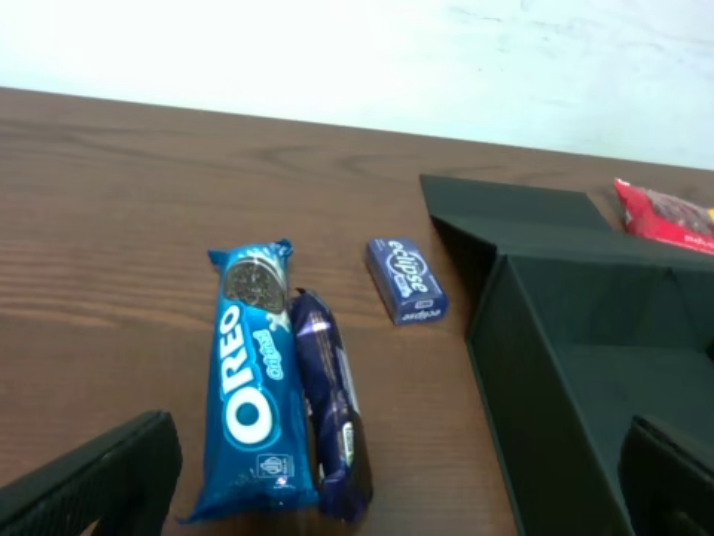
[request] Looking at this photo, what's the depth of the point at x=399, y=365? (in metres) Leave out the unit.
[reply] 0.32
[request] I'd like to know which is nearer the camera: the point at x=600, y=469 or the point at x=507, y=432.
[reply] point at x=600, y=469
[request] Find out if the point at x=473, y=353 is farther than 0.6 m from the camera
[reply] No
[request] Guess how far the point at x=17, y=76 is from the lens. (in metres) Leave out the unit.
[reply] 0.57
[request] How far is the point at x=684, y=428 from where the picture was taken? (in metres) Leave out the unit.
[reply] 0.30
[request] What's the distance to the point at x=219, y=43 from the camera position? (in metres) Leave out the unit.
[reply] 0.56
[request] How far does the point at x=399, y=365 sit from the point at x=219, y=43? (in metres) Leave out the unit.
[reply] 0.44
